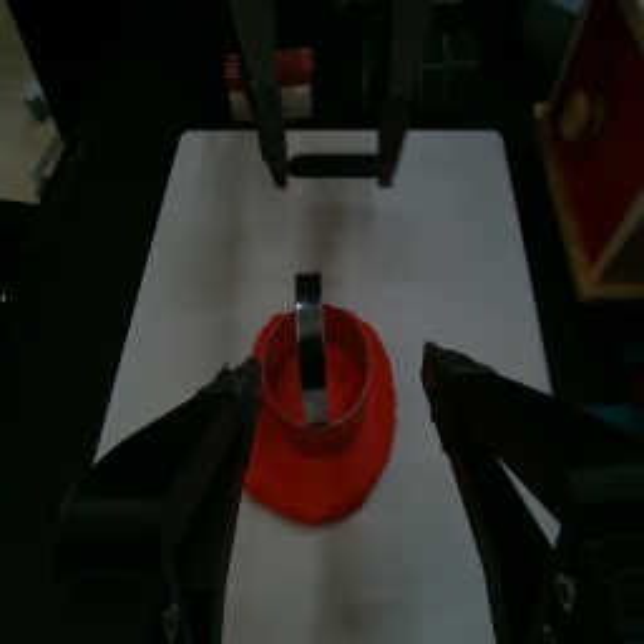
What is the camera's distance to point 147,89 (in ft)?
1.292

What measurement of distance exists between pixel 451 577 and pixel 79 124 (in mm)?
419

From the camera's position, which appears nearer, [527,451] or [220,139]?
[527,451]

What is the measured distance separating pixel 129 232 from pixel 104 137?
10.5 centimetres

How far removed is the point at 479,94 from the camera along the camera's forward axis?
0.366 m

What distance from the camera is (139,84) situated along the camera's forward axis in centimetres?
39.9

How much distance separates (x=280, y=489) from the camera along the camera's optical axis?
0.214 meters

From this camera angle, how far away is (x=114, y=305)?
278mm

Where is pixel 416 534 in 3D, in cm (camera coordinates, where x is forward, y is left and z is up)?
(20.8, -4.9, -8.5)

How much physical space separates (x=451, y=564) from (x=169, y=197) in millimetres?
284

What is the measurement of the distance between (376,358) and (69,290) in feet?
0.733

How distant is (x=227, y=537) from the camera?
0.107 m

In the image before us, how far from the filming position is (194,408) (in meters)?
0.103

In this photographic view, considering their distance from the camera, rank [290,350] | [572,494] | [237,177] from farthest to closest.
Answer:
[237,177] → [290,350] → [572,494]

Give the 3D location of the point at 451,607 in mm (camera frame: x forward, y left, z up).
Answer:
(193, -63, -106)

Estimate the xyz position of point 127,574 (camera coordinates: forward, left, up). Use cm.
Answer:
(7.0, 3.5, -3.4)

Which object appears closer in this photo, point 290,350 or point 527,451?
point 527,451

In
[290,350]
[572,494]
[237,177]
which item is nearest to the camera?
[572,494]

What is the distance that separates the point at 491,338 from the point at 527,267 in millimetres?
57

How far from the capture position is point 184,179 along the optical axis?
332 mm

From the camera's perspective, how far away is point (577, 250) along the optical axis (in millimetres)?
271

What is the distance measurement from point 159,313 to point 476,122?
293mm

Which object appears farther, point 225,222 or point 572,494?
point 225,222
